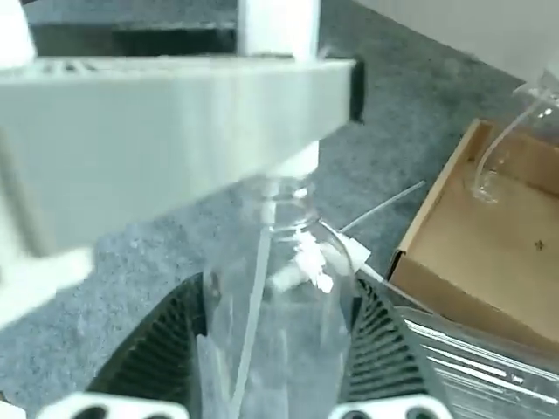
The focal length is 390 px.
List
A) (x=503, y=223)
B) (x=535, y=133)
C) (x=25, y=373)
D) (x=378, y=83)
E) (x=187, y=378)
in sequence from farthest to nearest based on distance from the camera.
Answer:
(x=378, y=83)
(x=503, y=223)
(x=535, y=133)
(x=25, y=373)
(x=187, y=378)

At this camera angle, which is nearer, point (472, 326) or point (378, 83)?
point (472, 326)

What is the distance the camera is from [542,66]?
15.41 inches

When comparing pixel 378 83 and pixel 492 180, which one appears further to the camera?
pixel 378 83

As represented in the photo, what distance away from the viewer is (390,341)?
9.4cm

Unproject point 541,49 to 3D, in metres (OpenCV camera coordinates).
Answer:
(0.246, -0.157, 0.384)

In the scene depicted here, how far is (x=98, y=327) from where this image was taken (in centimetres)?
25.1

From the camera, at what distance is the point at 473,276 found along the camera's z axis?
0.898ft

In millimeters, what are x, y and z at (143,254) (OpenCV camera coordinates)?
(-104, 32, 282)

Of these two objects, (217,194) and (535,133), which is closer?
(535,133)

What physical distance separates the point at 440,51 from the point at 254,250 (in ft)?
1.405

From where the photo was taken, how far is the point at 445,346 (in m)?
0.245

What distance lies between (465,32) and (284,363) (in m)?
0.437

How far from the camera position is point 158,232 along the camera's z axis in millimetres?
293

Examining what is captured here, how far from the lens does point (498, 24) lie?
0.400m

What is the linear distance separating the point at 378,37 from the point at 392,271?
1.020 feet

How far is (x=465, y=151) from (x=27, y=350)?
33.3cm

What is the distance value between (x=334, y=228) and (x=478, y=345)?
0.120 meters

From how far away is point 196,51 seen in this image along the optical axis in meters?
0.098

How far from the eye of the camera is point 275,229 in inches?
3.93

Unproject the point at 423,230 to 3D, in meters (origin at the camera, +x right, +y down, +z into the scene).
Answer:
(0.100, 0.015, 0.294)

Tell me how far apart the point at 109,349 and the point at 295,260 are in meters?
0.195

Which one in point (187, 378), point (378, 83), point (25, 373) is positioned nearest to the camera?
point (187, 378)
